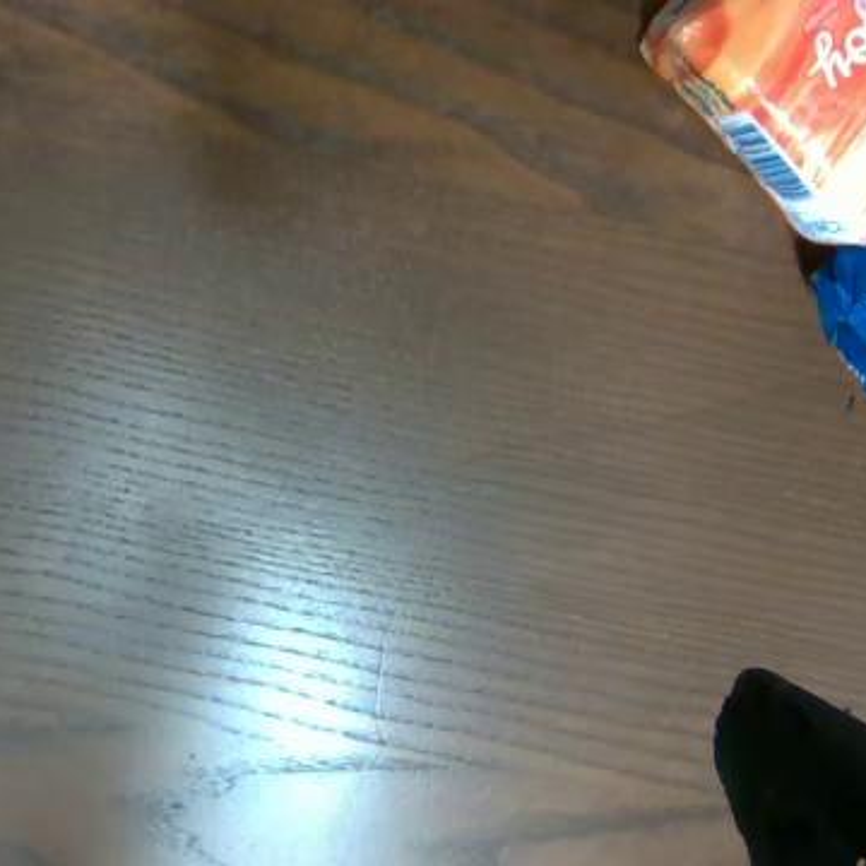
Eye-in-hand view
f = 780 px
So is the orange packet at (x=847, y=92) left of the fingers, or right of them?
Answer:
right
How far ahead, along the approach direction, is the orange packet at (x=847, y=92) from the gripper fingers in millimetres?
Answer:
122 millimeters
